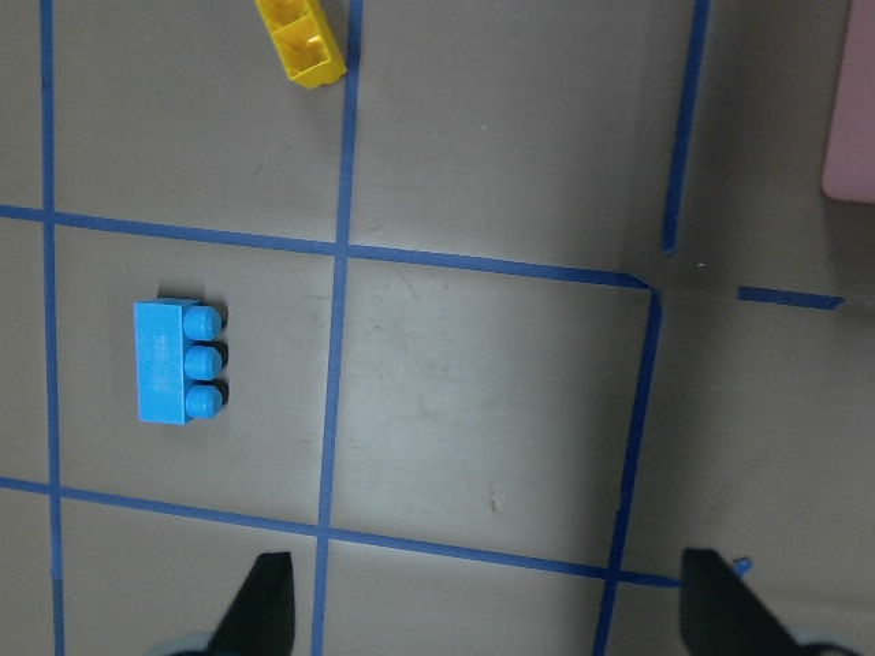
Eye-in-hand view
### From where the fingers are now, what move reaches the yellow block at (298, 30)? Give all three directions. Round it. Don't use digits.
Eleven centimetres left, then twenty-two centimetres up, then twenty-eight centimetres forward.

